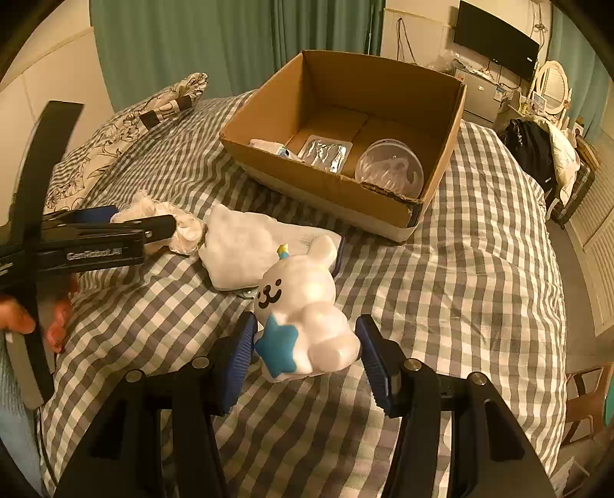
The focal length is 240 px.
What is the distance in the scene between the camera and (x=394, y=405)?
6.1cm

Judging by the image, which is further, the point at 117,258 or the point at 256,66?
the point at 256,66

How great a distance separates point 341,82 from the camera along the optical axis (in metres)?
0.267

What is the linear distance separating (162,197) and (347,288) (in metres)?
0.323

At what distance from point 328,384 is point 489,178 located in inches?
11.56

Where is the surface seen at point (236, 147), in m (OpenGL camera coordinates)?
(-0.073, 0.113, -0.219)

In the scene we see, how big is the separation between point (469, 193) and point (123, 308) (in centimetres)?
37.5

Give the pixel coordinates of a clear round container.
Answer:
[390,171]

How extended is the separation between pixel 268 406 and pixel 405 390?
113mm

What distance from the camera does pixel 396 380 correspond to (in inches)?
2.65

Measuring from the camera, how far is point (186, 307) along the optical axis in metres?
0.181

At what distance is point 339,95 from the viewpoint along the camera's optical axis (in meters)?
0.295

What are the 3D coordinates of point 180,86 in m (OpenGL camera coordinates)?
(-0.309, 0.417, -0.405)

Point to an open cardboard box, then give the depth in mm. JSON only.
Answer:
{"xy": [434, 180], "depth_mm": 156}

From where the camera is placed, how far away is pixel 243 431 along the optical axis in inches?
4.91

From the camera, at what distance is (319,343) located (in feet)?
0.284

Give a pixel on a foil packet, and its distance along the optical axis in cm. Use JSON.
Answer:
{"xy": [326, 151], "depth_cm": 29.2}

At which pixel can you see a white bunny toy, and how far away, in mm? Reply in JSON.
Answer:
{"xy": [303, 307], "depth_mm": 94}

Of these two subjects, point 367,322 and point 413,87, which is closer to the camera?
point 367,322

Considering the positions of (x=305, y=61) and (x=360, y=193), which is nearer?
(x=360, y=193)

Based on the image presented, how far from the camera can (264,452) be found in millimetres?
108
